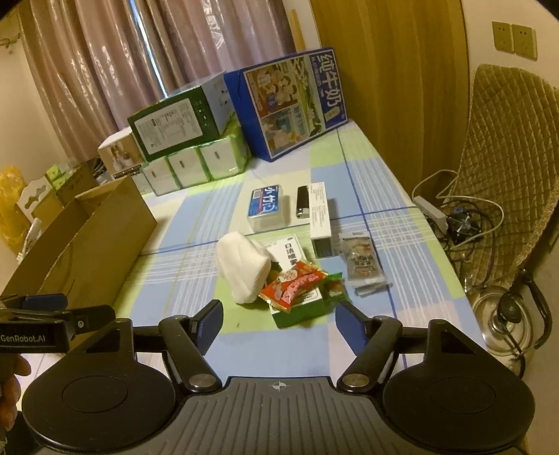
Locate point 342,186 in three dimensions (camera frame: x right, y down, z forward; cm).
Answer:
(11.5, -10.1, 45.7)

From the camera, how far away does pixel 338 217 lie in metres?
0.401

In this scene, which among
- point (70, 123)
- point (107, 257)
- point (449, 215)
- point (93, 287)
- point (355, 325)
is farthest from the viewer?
point (70, 123)

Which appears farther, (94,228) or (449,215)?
(449,215)

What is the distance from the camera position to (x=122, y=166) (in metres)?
0.604

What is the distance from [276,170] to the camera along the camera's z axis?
558 millimetres

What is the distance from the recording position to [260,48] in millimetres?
1206

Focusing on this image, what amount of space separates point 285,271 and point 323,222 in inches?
3.43

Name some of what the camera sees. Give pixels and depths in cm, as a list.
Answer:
- flat green-and-white box [300, 308]: 27.2 cm
- blue label [267, 207]: 41.0 cm
- red snack packet [292, 285]: 27.1 cm
- long white carton [320, 217]: 35.2 cm
- black lighter [302, 207]: 43.2 cm

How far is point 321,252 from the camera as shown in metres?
0.344

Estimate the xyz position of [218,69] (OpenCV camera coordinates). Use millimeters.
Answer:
(-347, -998, 1247)

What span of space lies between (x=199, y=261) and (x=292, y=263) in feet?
0.571

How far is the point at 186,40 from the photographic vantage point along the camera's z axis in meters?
1.107

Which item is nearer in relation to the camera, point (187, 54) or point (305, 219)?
point (305, 219)

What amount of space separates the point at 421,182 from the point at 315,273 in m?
0.779

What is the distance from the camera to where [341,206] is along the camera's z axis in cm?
41.9

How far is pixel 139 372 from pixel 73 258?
0.371 m

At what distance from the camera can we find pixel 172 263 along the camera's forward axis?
0.422m
